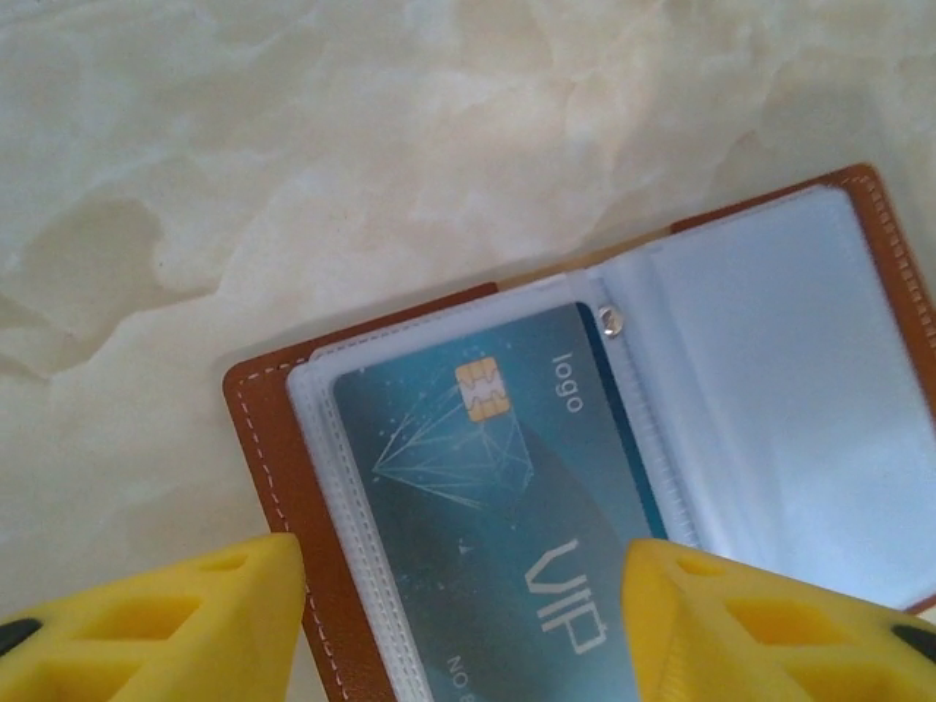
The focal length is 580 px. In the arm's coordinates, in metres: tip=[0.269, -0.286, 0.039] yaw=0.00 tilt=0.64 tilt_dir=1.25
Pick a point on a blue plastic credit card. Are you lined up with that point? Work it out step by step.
Blue plastic credit card: pixel (497, 497)
Where the gripper would land if lowered straight down: (446, 550)
Offset right in the image ~ 0.009 m
Offset up in the image ~ 0.009 m
Image right, in the arm's axes = (cos(yaw), sin(yaw)) = (cos(0.00), sin(0.00)) = (1.000, 0.000)
Image up, in the arm's axes = (-sin(yaw), cos(yaw)) = (0.000, 1.000)
Move = offset right * image right + offset up * image up = 0.009 * (1.000, 0.000) + 0.009 * (0.000, 1.000) = (0.009, 0.009) m
Goal = tip + move = (0.269, -0.286) + (0.009, 0.009) = (0.278, -0.277) m
Length of the move = sqrt(0.009**2 + 0.009**2) = 0.013 m
Lined up (within 0.02 m)? 0.013 < 0.02, so yes
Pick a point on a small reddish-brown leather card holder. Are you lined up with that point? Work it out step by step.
Small reddish-brown leather card holder: pixel (280, 439)
Where the gripper would land if lowered straight down: (446, 550)
Offset right in the image ~ -0.032 m
Offset up in the image ~ 0.020 m
Image right, in the arm's axes = (cos(yaw), sin(yaw)) = (cos(0.00), sin(0.00)) = (1.000, 0.000)
Image up, in the arm's axes = (-sin(yaw), cos(yaw)) = (0.000, 1.000)
Move = offset right * image right + offset up * image up = -0.032 * (1.000, 0.000) + 0.020 * (0.000, 1.000) = (-0.032, 0.020) m
Goal = tip + move = (0.269, -0.286) + (-0.032, 0.020) = (0.237, -0.266) m
Length of the move = sqrt((-0.032)**2 + 0.020**2) = 0.038 m
Lined up (within 0.02 m)? 0.038 >= 0.02, so no
